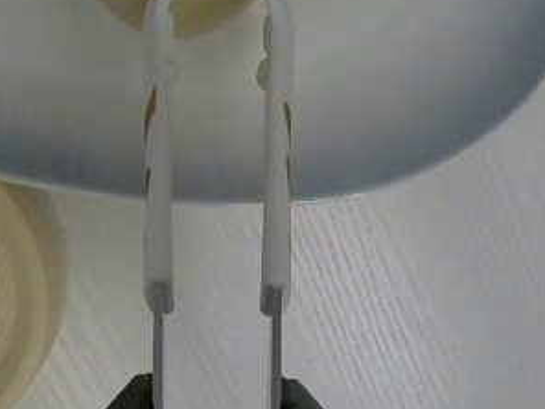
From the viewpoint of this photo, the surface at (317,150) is 23.3cm away.
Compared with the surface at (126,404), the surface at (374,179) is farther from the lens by 10.3cm.
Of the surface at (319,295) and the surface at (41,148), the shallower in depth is the surface at (41,148).
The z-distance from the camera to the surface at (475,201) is 25.8cm.
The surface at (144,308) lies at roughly 25.0cm from the camera.
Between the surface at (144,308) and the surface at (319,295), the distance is 6.2cm.
